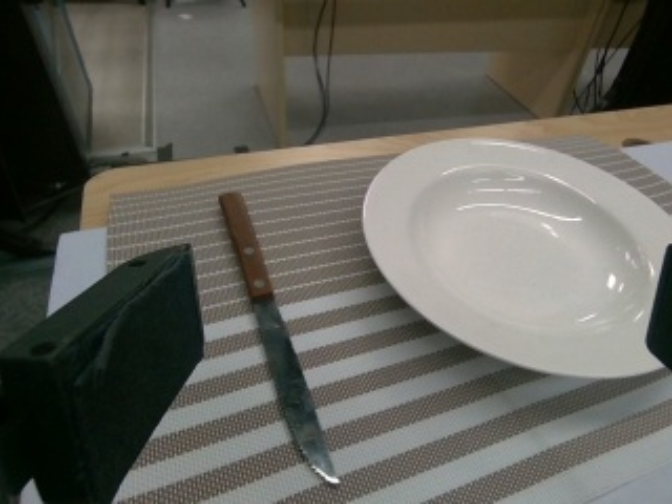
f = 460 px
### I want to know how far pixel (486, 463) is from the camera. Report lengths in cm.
Roughly 20.6 centimetres.

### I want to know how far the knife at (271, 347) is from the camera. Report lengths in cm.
Roughly 24.4 centimetres.

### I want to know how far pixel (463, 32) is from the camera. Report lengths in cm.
Roughly 150.8 centimetres.

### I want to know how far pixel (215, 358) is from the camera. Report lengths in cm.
Roughly 24.2 centimetres.

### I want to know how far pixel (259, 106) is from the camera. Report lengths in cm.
Roughly 183.9 centimetres.

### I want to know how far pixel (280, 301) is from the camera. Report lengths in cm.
Roughly 27.2 centimetres.

